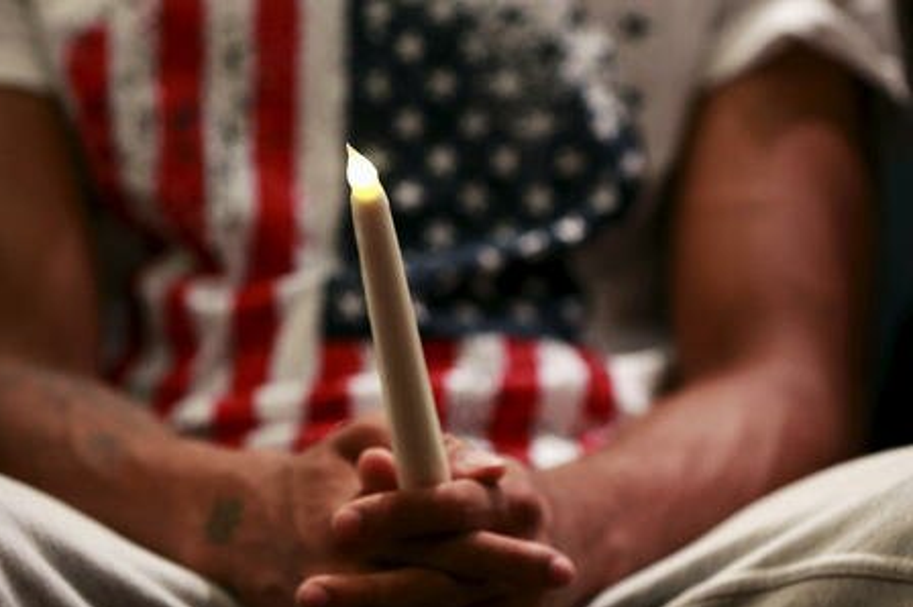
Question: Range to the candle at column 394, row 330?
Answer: I'd estimate 1.039 meters.

